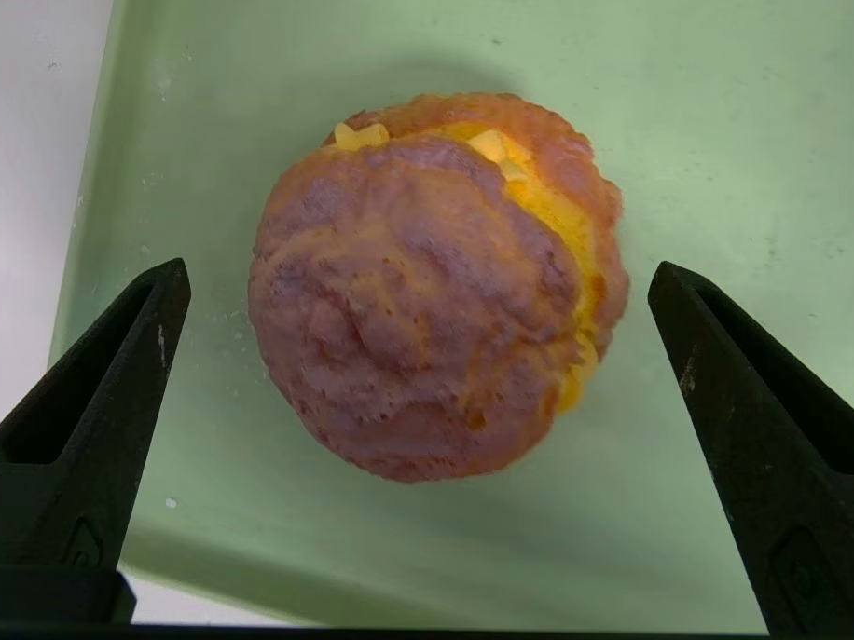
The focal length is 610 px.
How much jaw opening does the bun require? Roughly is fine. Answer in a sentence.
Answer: It measures about 7 cm.
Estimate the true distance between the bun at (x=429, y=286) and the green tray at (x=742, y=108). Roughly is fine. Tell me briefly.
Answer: approx 10 cm
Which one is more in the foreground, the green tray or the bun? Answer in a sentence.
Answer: I'd say the bun.
